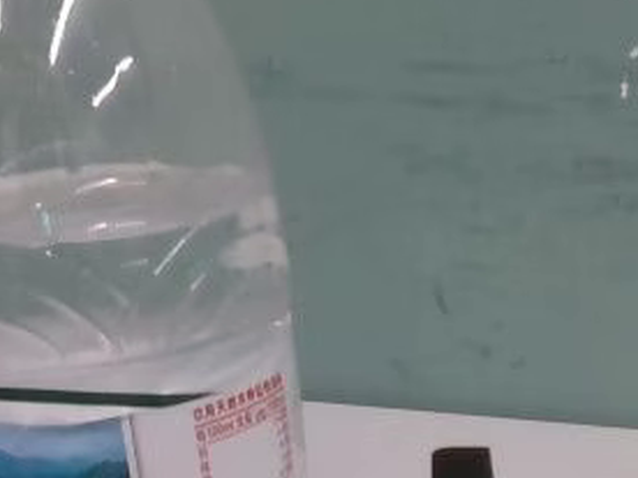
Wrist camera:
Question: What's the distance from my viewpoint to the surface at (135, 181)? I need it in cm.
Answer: About 22.5 cm.

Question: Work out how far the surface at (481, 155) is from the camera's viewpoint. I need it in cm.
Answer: Approximately 52.3 cm.

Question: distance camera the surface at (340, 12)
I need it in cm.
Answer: 53.8 cm, roughly.

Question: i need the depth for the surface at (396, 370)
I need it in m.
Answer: About 0.565 m.

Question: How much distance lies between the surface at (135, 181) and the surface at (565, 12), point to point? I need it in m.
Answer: About 0.302 m apart.

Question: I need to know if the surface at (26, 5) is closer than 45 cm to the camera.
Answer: yes

